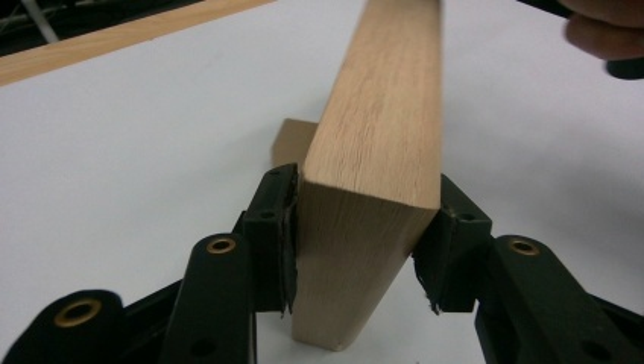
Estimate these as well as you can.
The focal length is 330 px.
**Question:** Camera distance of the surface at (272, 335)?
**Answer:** 15.8 cm

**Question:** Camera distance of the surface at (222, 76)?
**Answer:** 29.3 cm

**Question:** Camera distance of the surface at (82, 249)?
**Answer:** 18.3 cm

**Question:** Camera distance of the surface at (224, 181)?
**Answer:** 21.8 cm

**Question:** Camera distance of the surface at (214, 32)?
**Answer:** 34.4 cm

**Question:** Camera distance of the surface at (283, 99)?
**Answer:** 27.5 cm

